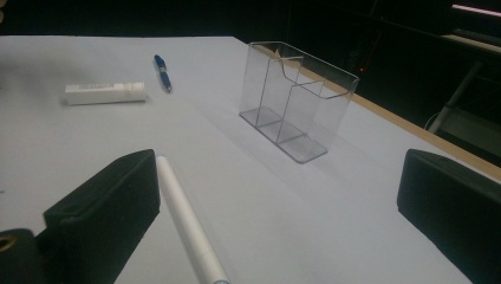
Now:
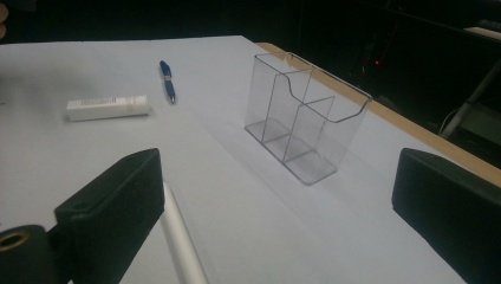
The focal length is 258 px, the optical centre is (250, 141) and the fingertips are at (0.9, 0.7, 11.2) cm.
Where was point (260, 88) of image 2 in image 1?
[254, 74]
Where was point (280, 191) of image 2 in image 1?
[275, 169]
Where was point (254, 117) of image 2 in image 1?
[248, 105]
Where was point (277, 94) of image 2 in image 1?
[270, 82]
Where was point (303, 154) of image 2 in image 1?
[295, 137]
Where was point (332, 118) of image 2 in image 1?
[324, 95]
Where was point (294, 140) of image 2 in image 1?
[286, 125]
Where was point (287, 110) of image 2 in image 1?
[279, 99]
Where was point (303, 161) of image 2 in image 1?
[295, 143]
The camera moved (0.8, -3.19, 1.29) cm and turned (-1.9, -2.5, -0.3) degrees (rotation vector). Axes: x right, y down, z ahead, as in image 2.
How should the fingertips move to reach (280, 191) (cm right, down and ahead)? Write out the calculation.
Same point in image 1: (275, 169)
Lens distortion: small
With the camera's turn undone = (275, 169) rotated by (1.9, 2.5, 0.3) degrees = (286, 161)
Disparity in y = 161 − 191 = -30 px
Pixels from centre = 161 − 141 = 20 px
Depth = (focal length × move down − pixels from centre × move ahead) / disparity = (258 × (-3.19) − 20 × 1.29) / (-30) = (-823.02 − 25.8) / (-30) = -848.82 / (-30) = 28.3 cm
Right of the camera = (x − centre x) × depth / focal length = (280 − 250) × 28.3 / 258 = 3.3 cm
Down from the camera = (y − centre y) × depth / focal length = (191 − 141) × 28.3 / 258 = 5.5 cm
From the fingertips = (right, down, depth) − fingertips = (3.3, 5.5, 28.3) − (0.9, 0.7, 11.2) = (2.4, 4.8, 17.1) cm
Between the fingers? no
